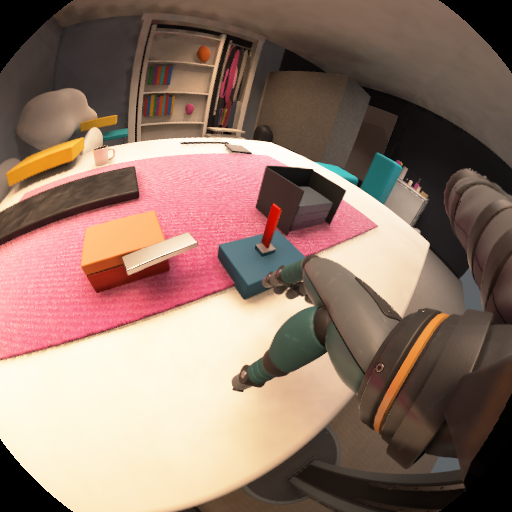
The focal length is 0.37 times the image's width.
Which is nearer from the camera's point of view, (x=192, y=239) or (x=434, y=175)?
(x=192, y=239)

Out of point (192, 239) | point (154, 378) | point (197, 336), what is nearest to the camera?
point (154, 378)

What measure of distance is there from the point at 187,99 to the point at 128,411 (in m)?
3.363

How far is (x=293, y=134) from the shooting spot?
241.2 cm

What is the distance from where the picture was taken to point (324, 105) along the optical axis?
1828 mm

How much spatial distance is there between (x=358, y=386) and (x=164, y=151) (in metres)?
1.139

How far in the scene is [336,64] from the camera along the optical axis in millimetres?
2128

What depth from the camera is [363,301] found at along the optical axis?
3.10 inches

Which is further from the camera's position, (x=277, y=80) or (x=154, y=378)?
(x=277, y=80)

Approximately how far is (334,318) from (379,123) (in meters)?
4.500

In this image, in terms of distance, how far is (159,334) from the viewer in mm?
225

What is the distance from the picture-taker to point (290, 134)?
8.055 ft

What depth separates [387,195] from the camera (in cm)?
233.6

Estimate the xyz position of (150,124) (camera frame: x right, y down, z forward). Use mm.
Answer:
(-1525, -1901, 1979)

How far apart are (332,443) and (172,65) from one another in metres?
3.954

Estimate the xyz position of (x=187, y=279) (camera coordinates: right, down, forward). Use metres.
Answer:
(-0.113, 0.039, 0.296)

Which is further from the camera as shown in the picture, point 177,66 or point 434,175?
point 434,175

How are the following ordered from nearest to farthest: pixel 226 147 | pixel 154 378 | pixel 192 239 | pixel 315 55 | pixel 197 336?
1. pixel 154 378
2. pixel 197 336
3. pixel 192 239
4. pixel 226 147
5. pixel 315 55

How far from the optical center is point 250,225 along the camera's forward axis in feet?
1.470

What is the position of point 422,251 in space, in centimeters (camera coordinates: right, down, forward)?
(79.8, -2.2, 66.3)

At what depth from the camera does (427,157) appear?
234.2 cm

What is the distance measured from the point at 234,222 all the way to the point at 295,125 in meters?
2.720

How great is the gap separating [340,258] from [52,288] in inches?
24.94
